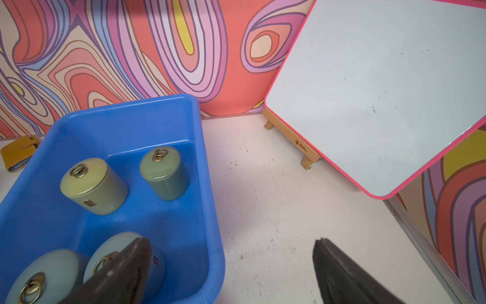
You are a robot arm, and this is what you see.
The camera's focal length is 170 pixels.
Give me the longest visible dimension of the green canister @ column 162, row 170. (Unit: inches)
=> ~4.3 in
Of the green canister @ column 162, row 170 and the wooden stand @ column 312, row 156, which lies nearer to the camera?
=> the green canister
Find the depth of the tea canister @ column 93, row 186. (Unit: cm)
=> ~31.3 cm
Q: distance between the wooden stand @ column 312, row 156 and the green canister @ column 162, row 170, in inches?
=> ~12.7 in
